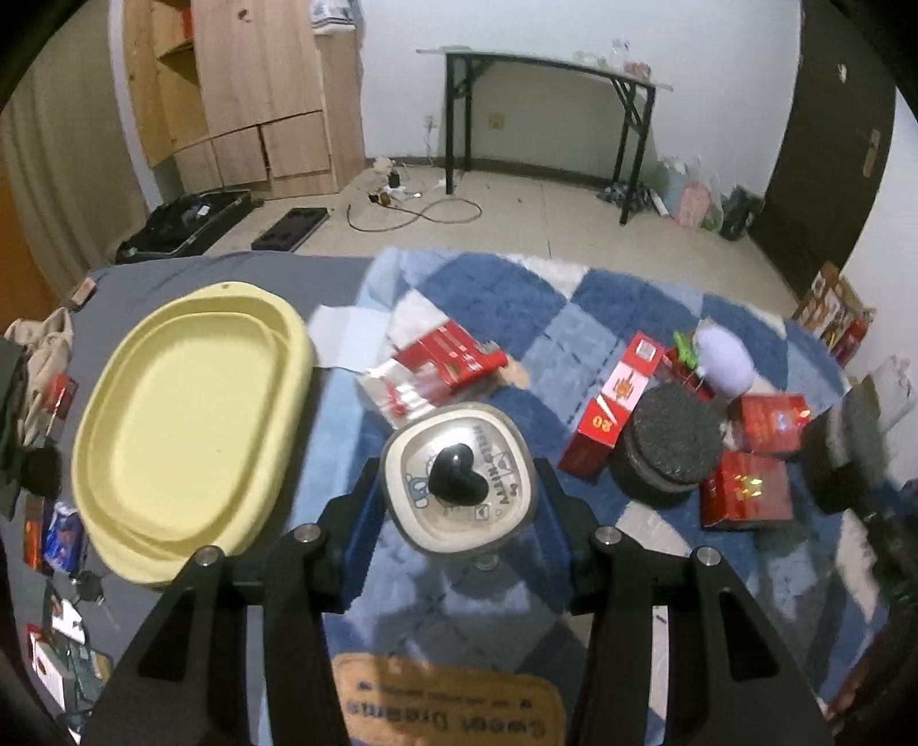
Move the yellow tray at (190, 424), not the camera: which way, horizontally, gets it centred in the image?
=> Right
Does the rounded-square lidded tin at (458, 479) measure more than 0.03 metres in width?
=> Yep
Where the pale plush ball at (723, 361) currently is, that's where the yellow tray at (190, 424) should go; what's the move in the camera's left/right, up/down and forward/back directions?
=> Right 0.436 metres; up 0.053 metres; back 0.034 metres
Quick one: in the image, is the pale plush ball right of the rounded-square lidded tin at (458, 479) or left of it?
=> Right
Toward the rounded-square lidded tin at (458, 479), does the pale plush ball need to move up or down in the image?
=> Down
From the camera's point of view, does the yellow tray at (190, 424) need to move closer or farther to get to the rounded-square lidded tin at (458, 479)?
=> Closer
